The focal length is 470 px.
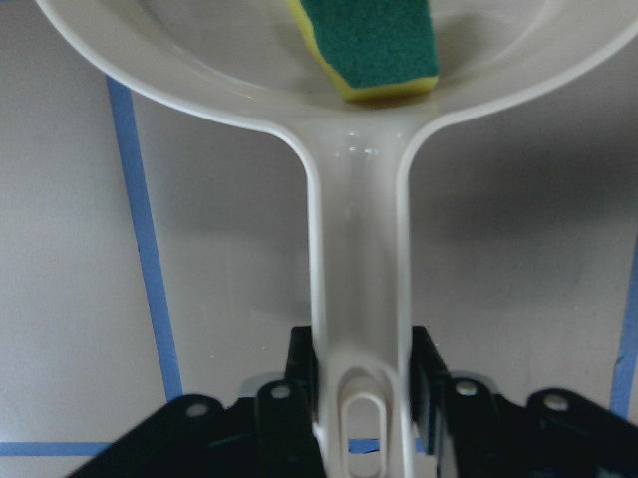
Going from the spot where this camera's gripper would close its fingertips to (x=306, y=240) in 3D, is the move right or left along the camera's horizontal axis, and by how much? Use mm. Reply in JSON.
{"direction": "left", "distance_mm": 21}

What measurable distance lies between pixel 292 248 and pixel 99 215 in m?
0.09

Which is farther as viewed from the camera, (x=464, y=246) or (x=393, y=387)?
(x=464, y=246)

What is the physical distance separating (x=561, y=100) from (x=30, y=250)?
256 mm

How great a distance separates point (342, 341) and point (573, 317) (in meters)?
0.14

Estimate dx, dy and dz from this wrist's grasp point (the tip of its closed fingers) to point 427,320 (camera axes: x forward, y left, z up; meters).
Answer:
(0.073, -0.038, -0.002)

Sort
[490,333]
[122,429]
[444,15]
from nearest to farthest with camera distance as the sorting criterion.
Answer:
[444,15], [490,333], [122,429]

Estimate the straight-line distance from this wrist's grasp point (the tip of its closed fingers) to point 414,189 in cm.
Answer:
8.6

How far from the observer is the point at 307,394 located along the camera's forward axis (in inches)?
4.86

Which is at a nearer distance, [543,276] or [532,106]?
[532,106]

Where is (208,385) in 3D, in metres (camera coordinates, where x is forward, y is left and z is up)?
(0.249, 0.063, -0.079)

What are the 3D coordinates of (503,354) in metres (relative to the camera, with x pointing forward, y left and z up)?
(0.237, -0.090, -0.059)

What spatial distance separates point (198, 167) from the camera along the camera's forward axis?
213 millimetres

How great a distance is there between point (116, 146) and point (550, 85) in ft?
0.58

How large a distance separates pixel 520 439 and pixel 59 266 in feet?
0.72

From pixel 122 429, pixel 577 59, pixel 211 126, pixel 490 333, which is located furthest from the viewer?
pixel 122 429

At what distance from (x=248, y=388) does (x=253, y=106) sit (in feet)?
0.38

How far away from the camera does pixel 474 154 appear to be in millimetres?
207

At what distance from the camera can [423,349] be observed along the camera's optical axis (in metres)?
0.14

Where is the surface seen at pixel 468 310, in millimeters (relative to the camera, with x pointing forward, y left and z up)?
(230, -70, -36)

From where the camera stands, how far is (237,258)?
22.6cm

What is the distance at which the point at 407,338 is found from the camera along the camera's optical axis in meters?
0.15

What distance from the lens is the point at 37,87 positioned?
0.672 ft

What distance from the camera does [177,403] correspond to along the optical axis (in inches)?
4.14

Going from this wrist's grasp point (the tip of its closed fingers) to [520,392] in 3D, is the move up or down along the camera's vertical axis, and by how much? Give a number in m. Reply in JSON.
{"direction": "down", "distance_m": 0.042}

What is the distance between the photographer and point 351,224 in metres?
0.16

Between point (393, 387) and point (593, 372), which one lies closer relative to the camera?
point (393, 387)
